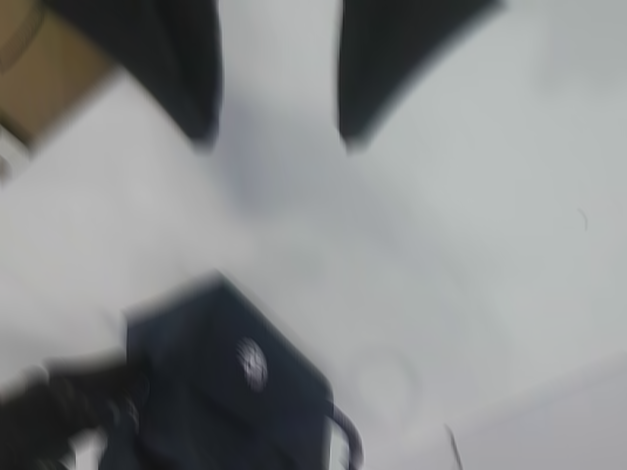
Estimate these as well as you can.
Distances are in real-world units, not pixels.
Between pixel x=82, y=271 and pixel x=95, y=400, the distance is 156 millimeters.
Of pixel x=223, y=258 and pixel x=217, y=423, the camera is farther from pixel x=223, y=258.
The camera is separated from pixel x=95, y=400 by 422 millimeters.
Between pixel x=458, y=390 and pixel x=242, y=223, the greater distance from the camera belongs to pixel x=458, y=390.
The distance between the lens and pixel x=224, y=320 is 521 millimeters.
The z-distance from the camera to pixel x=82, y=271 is 537 millimeters.
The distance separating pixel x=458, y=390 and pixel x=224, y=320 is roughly 309 millimeters.
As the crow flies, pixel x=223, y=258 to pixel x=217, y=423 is 158 millimeters.
